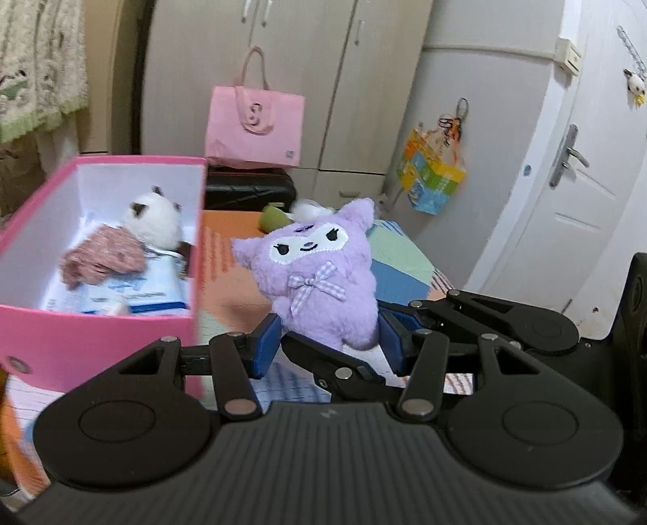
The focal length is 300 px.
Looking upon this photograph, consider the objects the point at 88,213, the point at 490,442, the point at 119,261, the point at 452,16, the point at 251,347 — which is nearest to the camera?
the point at 490,442

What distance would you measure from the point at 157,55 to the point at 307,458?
110.7cm

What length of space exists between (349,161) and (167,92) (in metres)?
0.78

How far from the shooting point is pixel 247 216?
1.606ft

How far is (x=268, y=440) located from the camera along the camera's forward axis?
0.05 metres

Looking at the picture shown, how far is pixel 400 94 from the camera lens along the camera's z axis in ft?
3.72

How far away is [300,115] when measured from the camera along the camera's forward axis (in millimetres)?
945

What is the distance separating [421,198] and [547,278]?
69.3cm

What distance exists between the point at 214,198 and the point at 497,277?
98.5 cm

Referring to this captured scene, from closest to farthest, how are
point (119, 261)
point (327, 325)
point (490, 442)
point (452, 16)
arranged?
point (490, 442) → point (327, 325) → point (119, 261) → point (452, 16)

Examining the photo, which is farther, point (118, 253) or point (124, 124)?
point (124, 124)

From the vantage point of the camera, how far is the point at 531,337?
5.16 inches

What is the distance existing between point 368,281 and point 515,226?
2.807ft

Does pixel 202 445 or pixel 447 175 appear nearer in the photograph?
pixel 202 445

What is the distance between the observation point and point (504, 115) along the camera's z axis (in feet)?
2.42

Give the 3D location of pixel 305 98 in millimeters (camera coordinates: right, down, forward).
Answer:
(-77, -560, 1016)

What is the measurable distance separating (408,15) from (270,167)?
85.9 cm

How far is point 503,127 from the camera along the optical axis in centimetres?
74.9

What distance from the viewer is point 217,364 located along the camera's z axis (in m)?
0.08

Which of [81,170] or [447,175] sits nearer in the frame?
[81,170]

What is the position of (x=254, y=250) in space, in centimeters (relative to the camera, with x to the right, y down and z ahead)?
(-5.4, 0.0, 22.1)

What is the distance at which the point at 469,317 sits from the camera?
170 millimetres

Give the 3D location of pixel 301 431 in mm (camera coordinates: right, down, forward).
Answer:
(-5, 36, 52)
